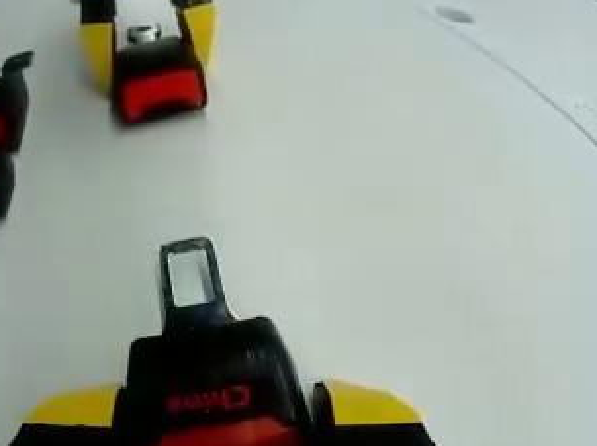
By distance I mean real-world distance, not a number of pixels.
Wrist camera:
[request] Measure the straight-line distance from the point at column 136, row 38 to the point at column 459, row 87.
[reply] 9.8 inches.
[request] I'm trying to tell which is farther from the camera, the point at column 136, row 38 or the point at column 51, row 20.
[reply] The point at column 51, row 20.
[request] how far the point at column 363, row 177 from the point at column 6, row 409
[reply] 7.2 inches.
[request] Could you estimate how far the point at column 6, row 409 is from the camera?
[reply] 4.3 inches.
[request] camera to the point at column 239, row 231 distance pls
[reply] 6.8 inches.
